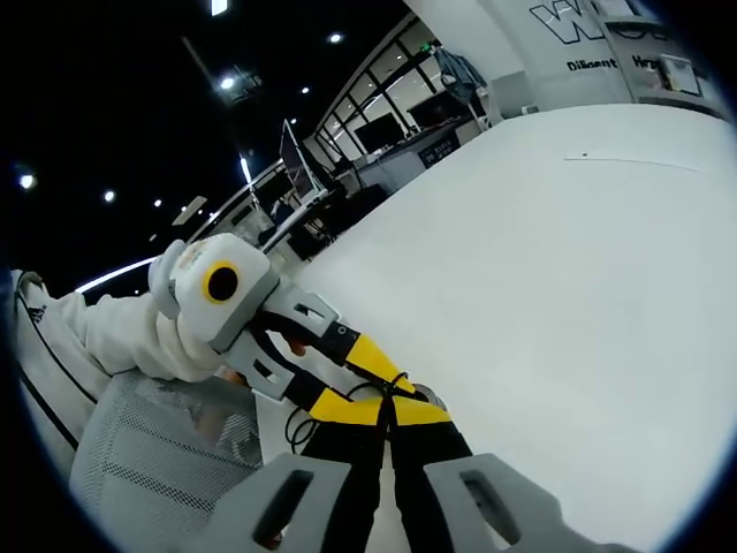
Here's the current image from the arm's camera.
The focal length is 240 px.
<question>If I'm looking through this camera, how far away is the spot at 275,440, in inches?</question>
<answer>7.4</answer>
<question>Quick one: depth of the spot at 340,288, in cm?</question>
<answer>37.1</answer>
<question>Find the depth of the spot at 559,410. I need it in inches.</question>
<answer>3.6</answer>
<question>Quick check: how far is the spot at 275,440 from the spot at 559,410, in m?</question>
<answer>0.238</answer>
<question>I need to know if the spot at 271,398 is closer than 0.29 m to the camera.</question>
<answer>yes</answer>
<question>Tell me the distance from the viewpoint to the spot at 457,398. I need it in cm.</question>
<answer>13.8</answer>
